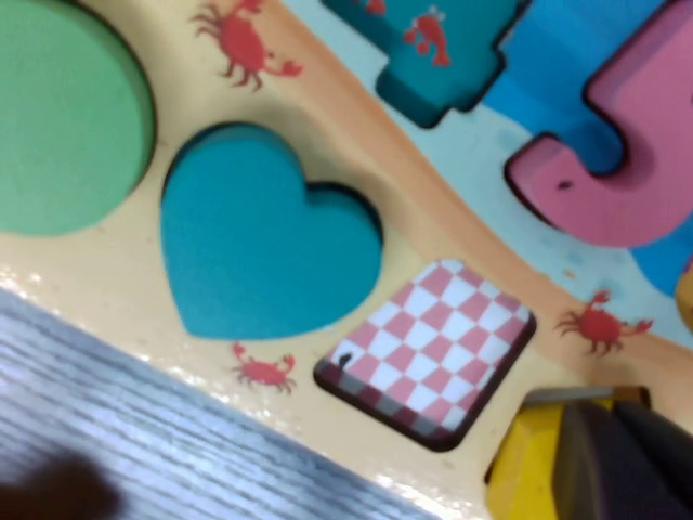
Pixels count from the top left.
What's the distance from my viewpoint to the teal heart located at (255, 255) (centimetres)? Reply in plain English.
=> The teal heart located at (255, 255) sits 9.5 cm from the camera.
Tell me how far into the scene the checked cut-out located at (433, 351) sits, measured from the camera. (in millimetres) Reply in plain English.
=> The camera is separated from the checked cut-out located at (433, 351) by 116 mm.
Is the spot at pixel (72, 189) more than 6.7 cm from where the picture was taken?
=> Yes
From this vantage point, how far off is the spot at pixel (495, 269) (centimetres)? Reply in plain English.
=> Along the camera's viewing axis, the spot at pixel (495, 269) is 10.6 cm out.
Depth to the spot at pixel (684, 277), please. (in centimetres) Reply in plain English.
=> Seen from the camera, the spot at pixel (684, 277) lies at a depth of 11.5 cm.
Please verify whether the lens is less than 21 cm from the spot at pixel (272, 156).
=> Yes
